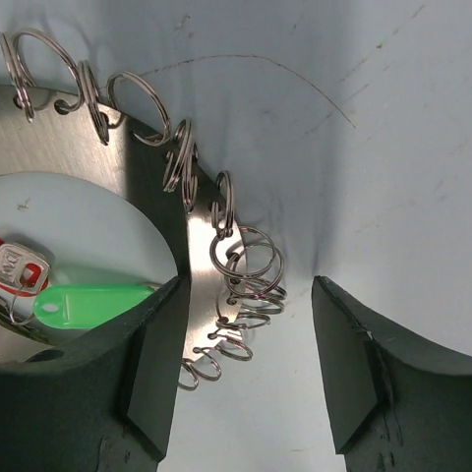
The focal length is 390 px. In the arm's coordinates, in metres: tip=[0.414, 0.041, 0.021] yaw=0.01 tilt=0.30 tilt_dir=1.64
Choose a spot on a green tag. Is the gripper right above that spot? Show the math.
Green tag: at (64, 307)
Going straight down, the gripper lands at: (250, 272)
Offset right in the picture ≈ -0.075 m
Offset up in the picture ≈ -0.011 m
Picture right, in the arm's axes = (cos(yaw), sin(yaw)) = (cos(0.01), sin(0.01)) = (1.000, 0.010)
Picture up, in the arm's axes = (-sin(yaw), cos(yaw)) = (-0.010, 1.000)
Move = offset right · picture right + offset up · picture up = -0.075 · (1.000, 0.010) + (-0.011) · (-0.010, 1.000) = (-0.075, -0.012) m
Target = tip + move = (0.414, 0.041) + (-0.075, -0.012) = (0.339, 0.029) m
Length of the move = √((-0.075)² + (-0.012)²) = 0.076 m
Lined up (within 0.02 m)? 0.076 ≥ 0.02, so no
